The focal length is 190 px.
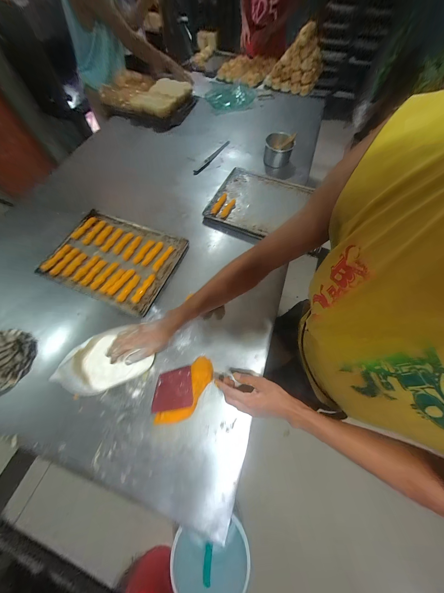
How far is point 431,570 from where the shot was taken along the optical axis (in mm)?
1084

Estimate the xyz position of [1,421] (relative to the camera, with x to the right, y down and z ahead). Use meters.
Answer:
(-0.556, 0.314, 0.470)

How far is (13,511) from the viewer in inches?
40.65

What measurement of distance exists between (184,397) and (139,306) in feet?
1.024

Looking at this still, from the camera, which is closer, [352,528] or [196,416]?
[196,416]

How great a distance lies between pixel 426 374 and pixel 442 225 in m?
0.139

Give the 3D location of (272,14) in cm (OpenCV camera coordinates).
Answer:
(37.8, -210.9, 139.8)

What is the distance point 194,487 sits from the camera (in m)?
0.424

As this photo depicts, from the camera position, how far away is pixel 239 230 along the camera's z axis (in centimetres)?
72.2

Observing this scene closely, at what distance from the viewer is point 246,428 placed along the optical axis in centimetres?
45.9

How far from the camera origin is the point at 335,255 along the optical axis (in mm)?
263

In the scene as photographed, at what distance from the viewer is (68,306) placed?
23.48 inches

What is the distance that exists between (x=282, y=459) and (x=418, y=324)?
2017mm

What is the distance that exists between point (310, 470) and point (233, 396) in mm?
1839

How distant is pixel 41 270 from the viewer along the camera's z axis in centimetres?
65.9

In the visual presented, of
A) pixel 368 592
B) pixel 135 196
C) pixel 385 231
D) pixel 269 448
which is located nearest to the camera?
pixel 385 231

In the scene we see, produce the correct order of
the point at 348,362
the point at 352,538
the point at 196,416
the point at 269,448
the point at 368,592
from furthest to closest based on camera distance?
the point at 269,448 > the point at 352,538 > the point at 368,592 > the point at 196,416 > the point at 348,362

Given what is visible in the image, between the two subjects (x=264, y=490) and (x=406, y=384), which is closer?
(x=406, y=384)

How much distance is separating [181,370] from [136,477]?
0.247 metres

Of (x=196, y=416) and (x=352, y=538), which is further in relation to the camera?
(x=352, y=538)

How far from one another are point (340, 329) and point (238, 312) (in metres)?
0.327

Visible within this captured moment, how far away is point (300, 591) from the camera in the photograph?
107.8 centimetres

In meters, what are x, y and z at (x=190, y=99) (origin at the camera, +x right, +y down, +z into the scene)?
(-0.189, -1.166, 1.106)
